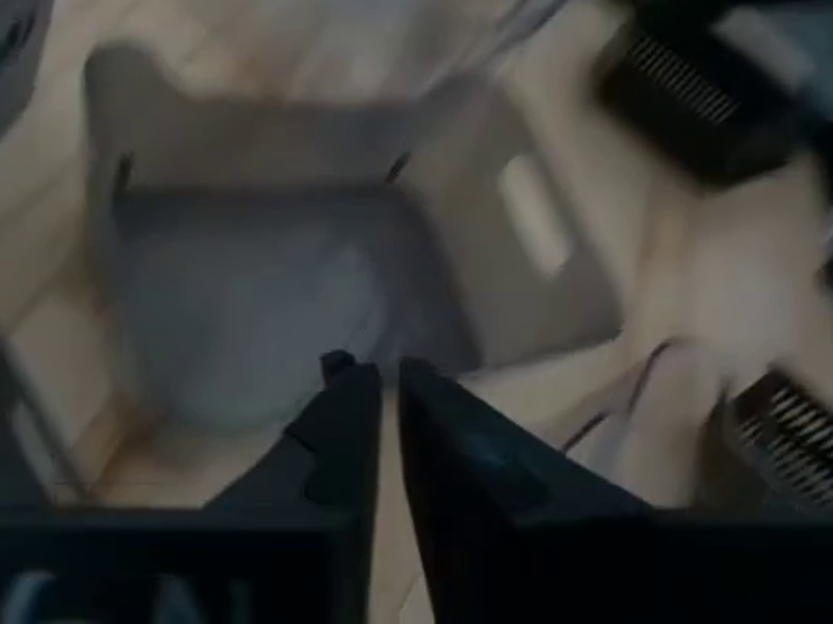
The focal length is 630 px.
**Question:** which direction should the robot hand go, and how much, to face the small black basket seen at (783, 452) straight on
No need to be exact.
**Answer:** 24 centimeters right and 15 centimeters down, roughly.

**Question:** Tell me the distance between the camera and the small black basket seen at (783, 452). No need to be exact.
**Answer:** 35 centimeters from the camera.

